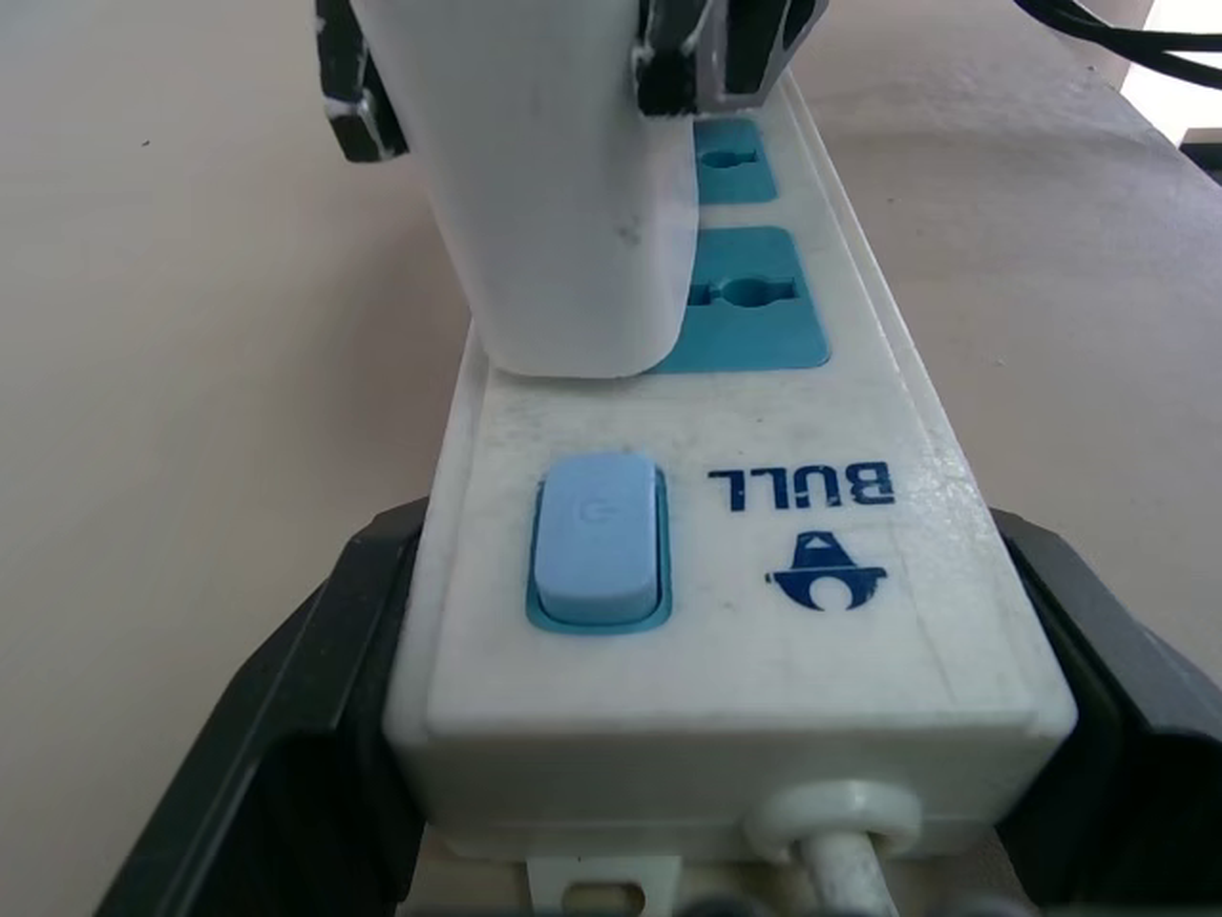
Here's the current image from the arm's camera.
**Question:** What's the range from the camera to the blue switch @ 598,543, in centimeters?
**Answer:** The distance from the camera to the blue switch @ 598,543 is 6.9 cm.

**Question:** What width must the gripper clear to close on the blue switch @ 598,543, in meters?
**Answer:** The width of the blue switch @ 598,543 is 0.012 m.

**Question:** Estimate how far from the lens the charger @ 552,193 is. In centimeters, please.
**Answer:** In this image, the depth of the charger @ 552,193 is roughly 6.7 cm.

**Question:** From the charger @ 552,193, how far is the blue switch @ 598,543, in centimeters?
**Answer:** The real-world distance between the charger @ 552,193 and the blue switch @ 598,543 is approximately 3.2 cm.

